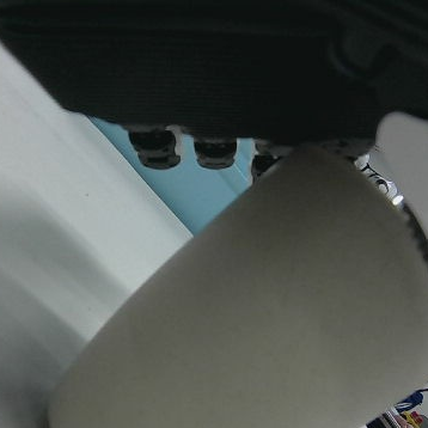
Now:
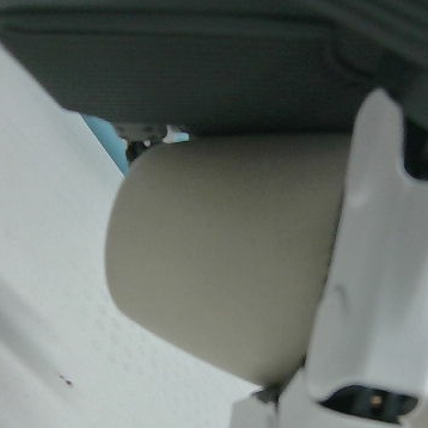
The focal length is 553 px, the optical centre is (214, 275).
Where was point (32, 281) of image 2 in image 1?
hidden
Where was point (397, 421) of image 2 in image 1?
on the gripper
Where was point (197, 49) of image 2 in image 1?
on the gripper
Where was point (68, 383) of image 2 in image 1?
out of view
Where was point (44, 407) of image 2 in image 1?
out of view
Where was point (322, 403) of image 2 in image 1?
on the gripper
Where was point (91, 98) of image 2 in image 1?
on the gripper
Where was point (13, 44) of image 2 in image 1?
on the gripper
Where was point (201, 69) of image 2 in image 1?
on the gripper
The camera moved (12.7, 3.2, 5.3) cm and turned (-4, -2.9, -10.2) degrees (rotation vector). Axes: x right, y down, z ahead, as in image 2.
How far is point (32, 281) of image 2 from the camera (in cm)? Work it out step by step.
Match in image 1: hidden, so can't triangulate
Depth: about 32.9 cm
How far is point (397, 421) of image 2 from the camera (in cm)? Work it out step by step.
Match in image 1: it moves with the camera, so can't triangulate
Depth: about 8.1 cm
